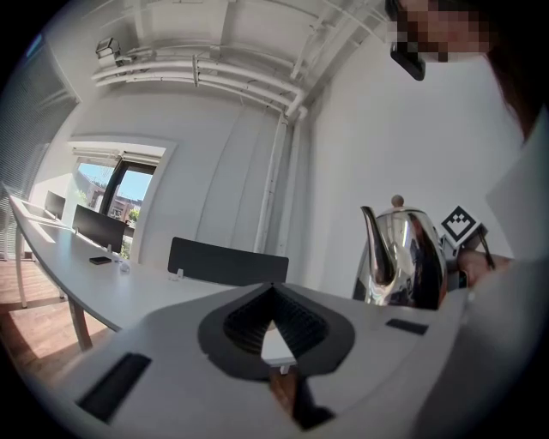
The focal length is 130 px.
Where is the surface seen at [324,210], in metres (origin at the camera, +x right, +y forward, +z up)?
(0.444, 1.093, 0.078)

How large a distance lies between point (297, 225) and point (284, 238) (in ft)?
0.82

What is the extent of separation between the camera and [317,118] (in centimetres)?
150.5

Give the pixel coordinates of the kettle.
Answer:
(403, 257)

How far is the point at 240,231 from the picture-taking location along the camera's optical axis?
1.10 metres

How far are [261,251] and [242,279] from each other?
0.30m

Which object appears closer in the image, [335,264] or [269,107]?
[335,264]

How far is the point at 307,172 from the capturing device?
1464 mm

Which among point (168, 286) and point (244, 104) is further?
point (244, 104)

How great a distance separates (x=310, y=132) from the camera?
1.63 meters

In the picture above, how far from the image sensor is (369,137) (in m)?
0.72

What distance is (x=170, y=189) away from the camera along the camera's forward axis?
952mm

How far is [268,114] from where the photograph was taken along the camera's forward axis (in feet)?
4.69

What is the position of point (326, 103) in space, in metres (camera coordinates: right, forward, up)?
(0.709, 1.337, 1.582)

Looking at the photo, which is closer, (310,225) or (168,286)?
(168,286)

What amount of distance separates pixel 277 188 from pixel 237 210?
463 mm

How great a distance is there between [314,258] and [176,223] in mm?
1223

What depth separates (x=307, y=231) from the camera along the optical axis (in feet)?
4.17
